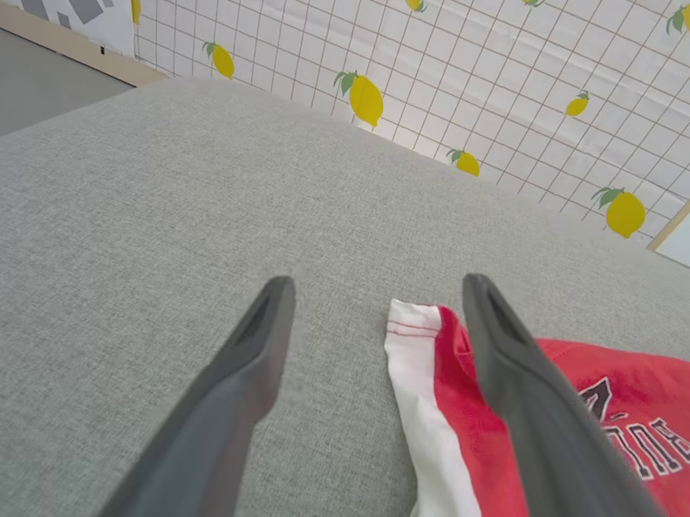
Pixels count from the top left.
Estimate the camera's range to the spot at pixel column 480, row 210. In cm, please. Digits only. 35.3
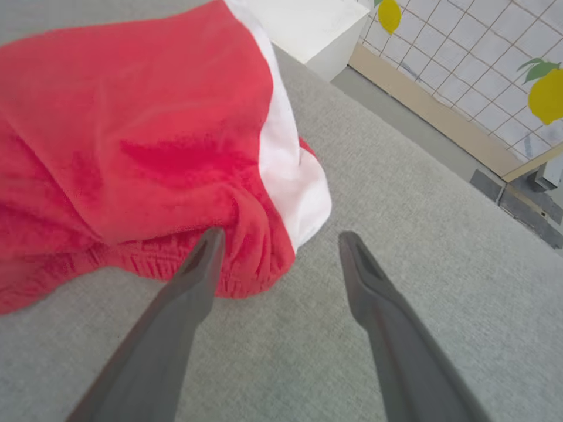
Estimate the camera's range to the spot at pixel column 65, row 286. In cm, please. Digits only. 13.1
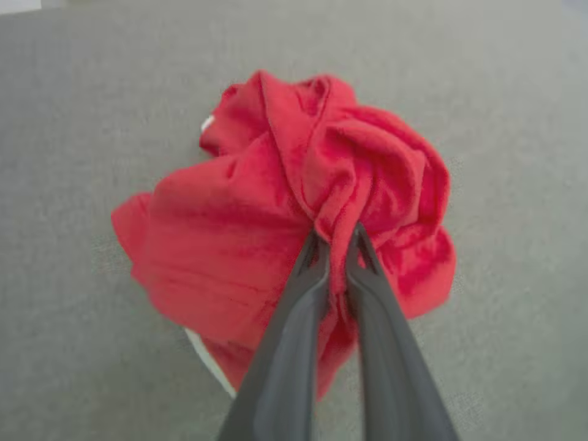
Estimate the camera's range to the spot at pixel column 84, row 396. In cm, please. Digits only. 15.2
